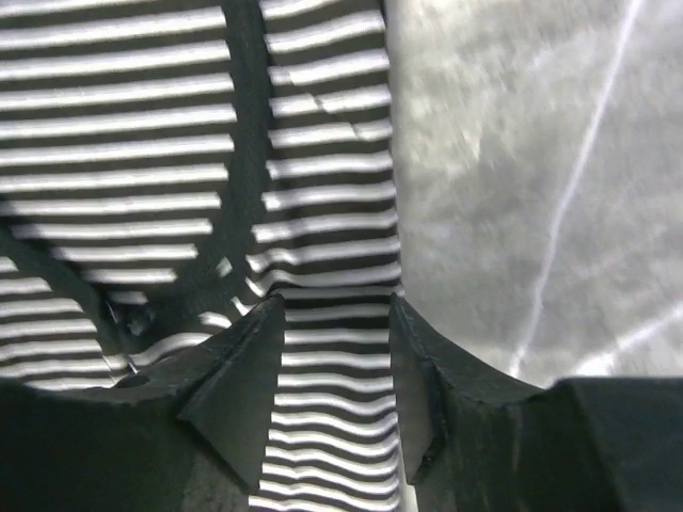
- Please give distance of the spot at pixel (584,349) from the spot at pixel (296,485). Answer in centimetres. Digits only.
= 13.7
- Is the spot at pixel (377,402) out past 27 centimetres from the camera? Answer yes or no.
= No
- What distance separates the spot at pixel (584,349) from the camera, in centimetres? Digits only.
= 14.8
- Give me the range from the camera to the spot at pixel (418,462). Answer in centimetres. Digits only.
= 8.5
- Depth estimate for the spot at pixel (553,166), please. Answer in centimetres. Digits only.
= 12.9
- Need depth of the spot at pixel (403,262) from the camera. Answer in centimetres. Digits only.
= 14.7
